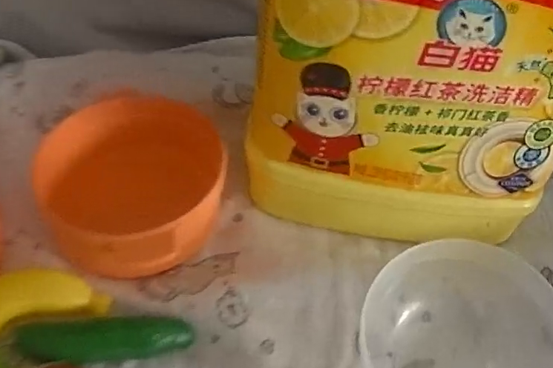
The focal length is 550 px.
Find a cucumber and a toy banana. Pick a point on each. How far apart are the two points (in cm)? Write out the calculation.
Cucumber: at (106, 338), depth ~ 21.1 cm
Toy banana: at (27, 299), depth ~ 20.8 cm
Difference in the image plane ~ 3.8 cm
Depth difference = 21.1 - 20.8 = 0.3 cm
Total distance = sqrt(difference in the image plane**2 + depth difference**2) = sqrt(3.8**2 + 0.3**2) = 3.8 cm
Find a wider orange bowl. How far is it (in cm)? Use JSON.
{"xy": [131, 178], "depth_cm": 26.2}
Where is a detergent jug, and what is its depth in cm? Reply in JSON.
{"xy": [459, 47], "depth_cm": 18.5}
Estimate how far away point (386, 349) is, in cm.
23.5
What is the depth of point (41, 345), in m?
0.203
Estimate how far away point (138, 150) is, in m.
0.268
